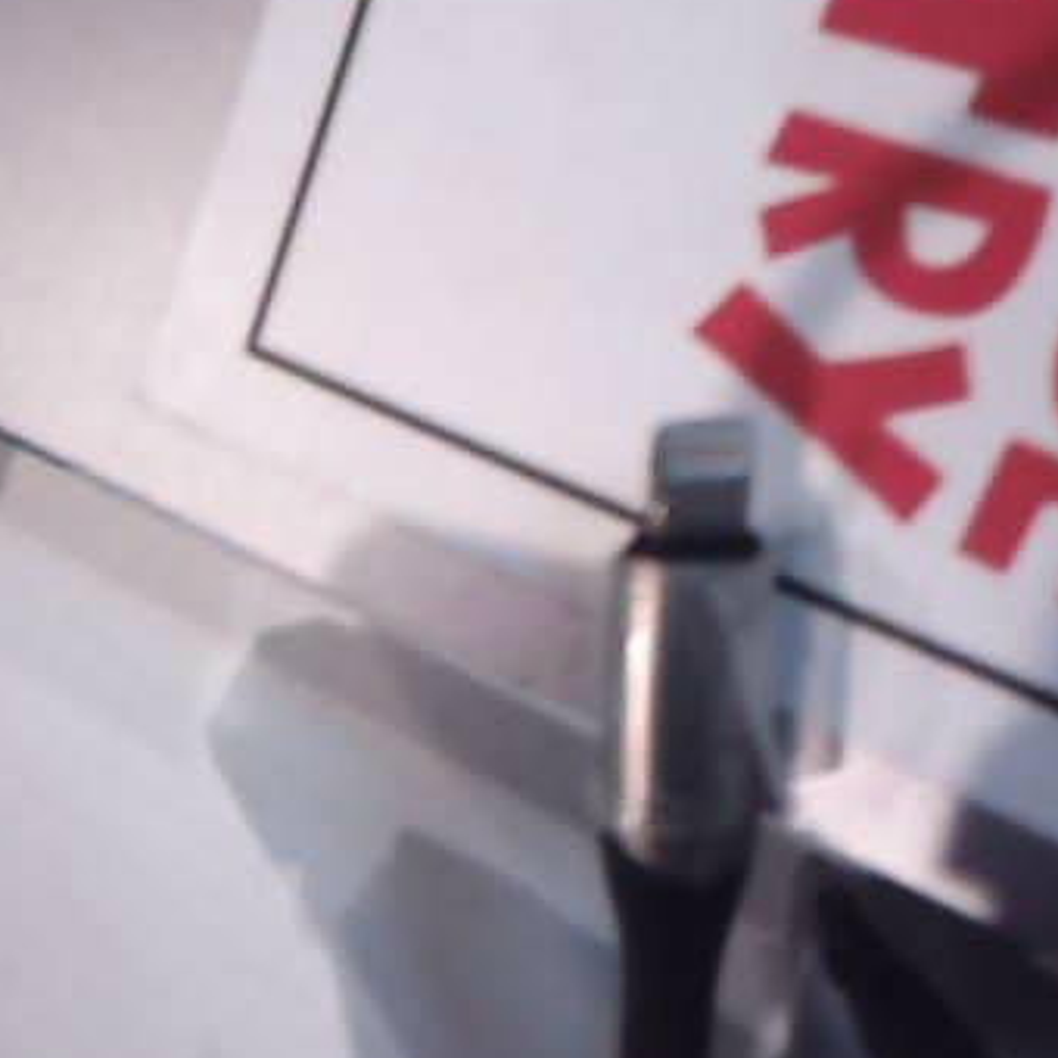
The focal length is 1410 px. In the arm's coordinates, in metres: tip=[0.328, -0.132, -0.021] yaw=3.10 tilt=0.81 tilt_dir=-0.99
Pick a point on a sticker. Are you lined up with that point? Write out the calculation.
Sticker: at (844, 73)
Going straight down, the gripper lands at: (539, 853)
Error right in the picture ≈ 0.033 m
Error up in the picture ≈ 0.055 m
Picture right, in the arm's axes = (cos(yaw), sin(yaw)) = (cos(3.10), sin(3.10)) = (-0.999, 0.042)
Picture up, in the arm's axes = (-sin(yaw), cos(yaw)) = (-0.042, -0.999)
Move = error right × picture right + error up × picture up = 0.033 × (-0.999, 0.042) + 0.055 × (-0.042, -0.999) = (-0.035, -0.054) m
New position = tip + move = (0.328, -0.132) + (-0.035, -0.054) = (0.293, -0.186) m
Distance to move = √((-0.035)² + (-0.054)²) = 0.064 m
Lined up (within 0.02 m)? 0.064 ≥ 0.02, so no
